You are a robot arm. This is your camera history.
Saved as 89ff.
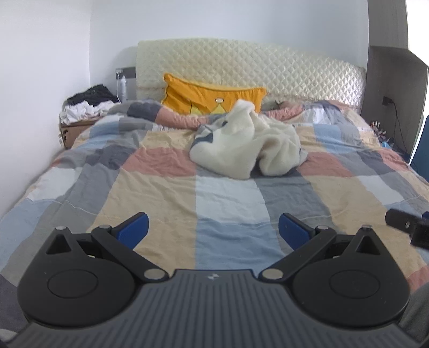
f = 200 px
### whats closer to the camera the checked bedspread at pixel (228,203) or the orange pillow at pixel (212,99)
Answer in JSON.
{"value": "checked bedspread"}

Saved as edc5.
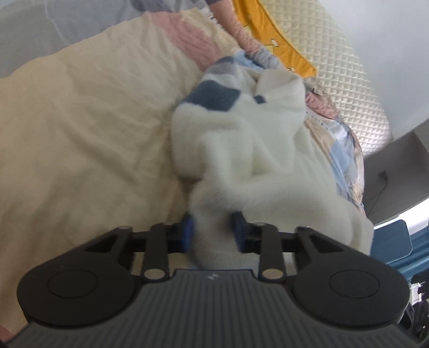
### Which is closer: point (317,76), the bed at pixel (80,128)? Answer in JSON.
{"value": "bed at pixel (80,128)"}

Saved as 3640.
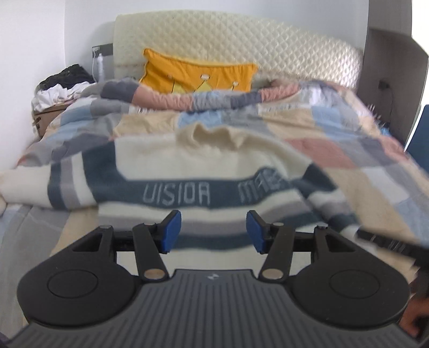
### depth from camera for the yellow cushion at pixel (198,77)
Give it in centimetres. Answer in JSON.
{"value_cm": 105.3}

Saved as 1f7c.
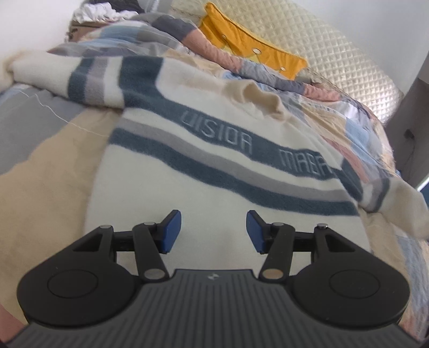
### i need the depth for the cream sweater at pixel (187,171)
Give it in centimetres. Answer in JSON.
{"value_cm": 25.3}

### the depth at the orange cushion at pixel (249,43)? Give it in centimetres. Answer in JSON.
{"value_cm": 95.8}

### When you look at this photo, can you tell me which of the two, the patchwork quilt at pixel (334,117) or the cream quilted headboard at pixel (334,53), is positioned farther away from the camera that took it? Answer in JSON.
{"value": "cream quilted headboard"}

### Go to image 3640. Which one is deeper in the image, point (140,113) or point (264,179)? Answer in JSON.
{"value": "point (140,113)"}

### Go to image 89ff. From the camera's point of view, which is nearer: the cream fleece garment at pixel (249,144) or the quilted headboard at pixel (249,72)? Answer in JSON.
{"value": "cream fleece garment"}

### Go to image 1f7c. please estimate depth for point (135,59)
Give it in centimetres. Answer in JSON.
{"value_cm": 37.6}

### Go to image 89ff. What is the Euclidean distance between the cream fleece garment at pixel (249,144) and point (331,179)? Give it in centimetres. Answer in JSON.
{"value_cm": 32.0}

